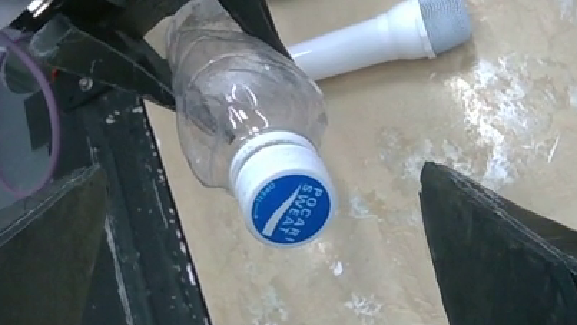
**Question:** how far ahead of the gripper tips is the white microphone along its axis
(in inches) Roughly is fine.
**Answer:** 9 in.

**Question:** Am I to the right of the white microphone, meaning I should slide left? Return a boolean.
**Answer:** False

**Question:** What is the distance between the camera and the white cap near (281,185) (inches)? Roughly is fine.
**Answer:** 6 in.

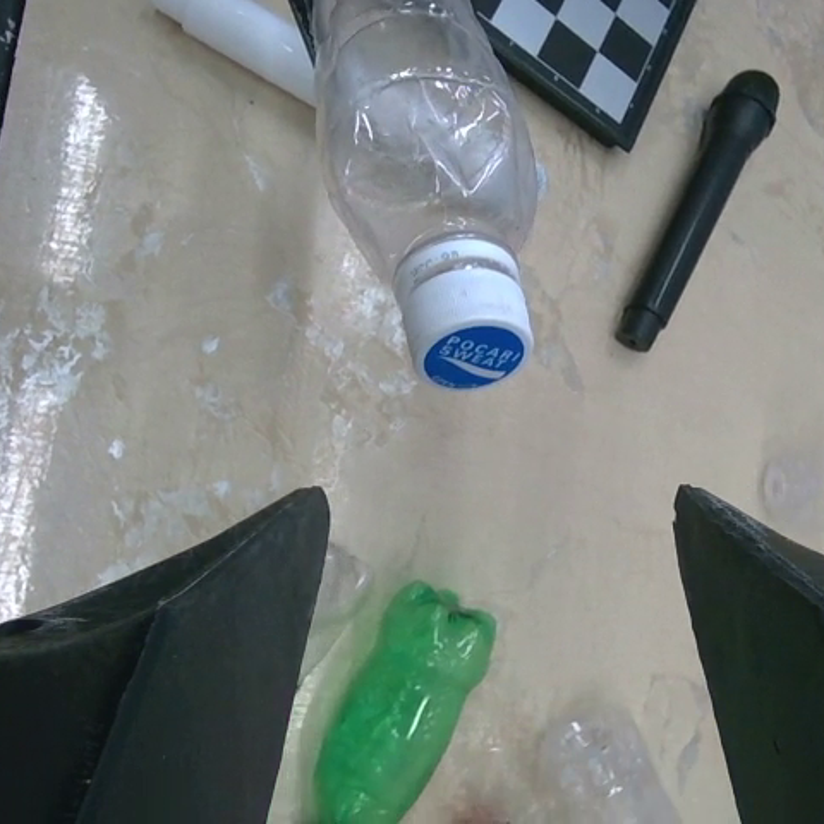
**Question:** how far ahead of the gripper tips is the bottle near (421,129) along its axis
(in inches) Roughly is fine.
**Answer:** 3 in.

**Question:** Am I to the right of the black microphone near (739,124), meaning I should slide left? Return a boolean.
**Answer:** False

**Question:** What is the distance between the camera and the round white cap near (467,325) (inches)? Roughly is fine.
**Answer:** 6 in.

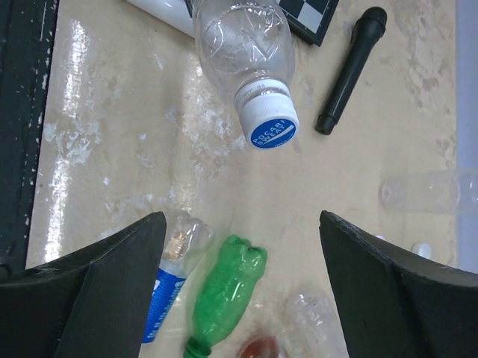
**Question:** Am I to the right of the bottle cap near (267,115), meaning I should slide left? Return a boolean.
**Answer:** False

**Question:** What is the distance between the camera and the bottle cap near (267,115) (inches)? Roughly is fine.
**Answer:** 6 in.

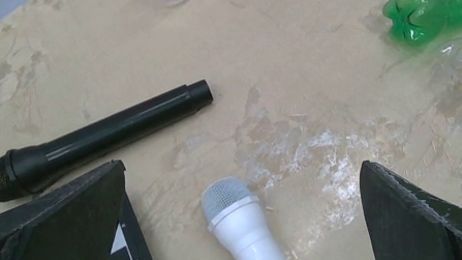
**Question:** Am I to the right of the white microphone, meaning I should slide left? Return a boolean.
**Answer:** True

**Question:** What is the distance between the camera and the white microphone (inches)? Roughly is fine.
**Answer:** 13 in.

